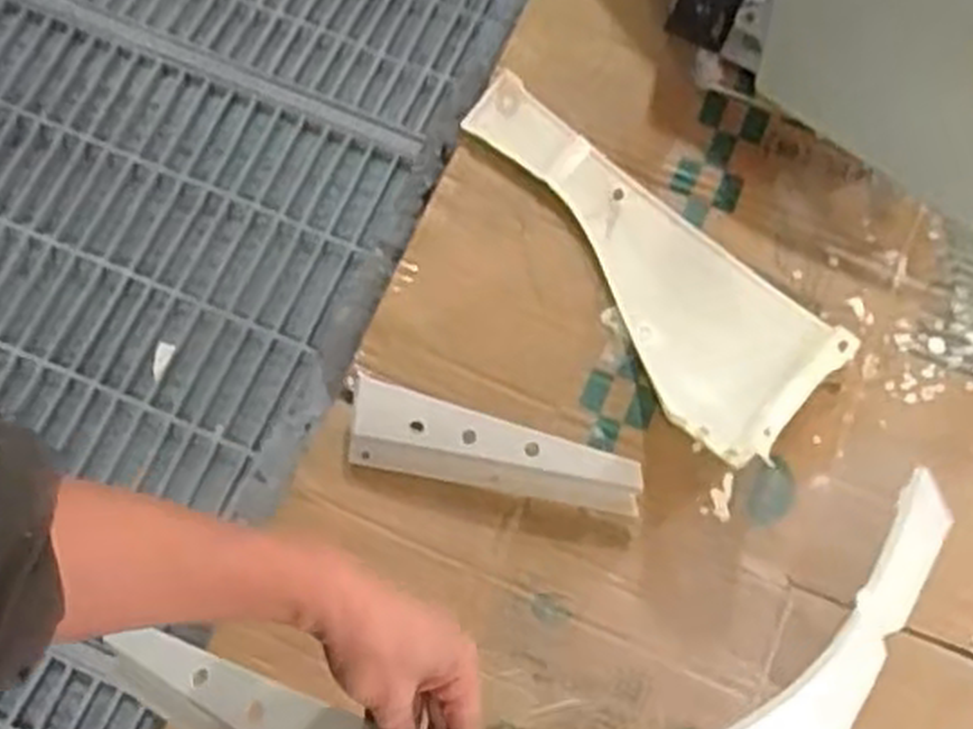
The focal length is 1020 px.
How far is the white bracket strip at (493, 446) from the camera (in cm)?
85.1
